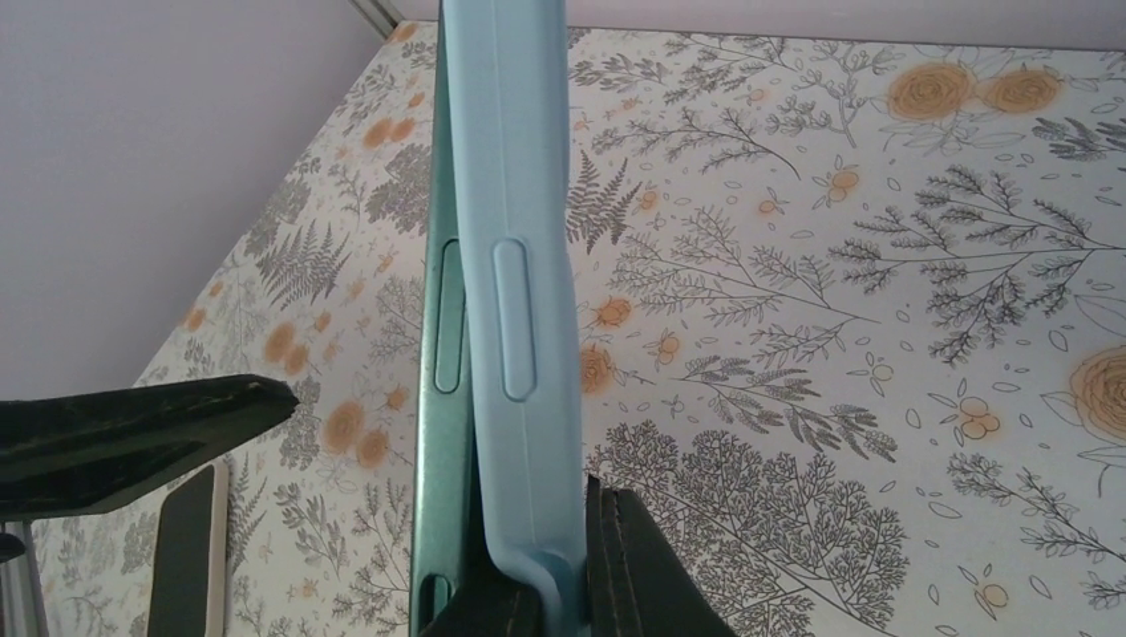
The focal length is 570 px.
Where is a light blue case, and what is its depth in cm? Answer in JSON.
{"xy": [506, 33], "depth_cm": 6.0}
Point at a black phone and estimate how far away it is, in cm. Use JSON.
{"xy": [189, 560], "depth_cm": 43.1}
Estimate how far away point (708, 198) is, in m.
0.350
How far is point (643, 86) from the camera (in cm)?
42.3
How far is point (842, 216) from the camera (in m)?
0.302
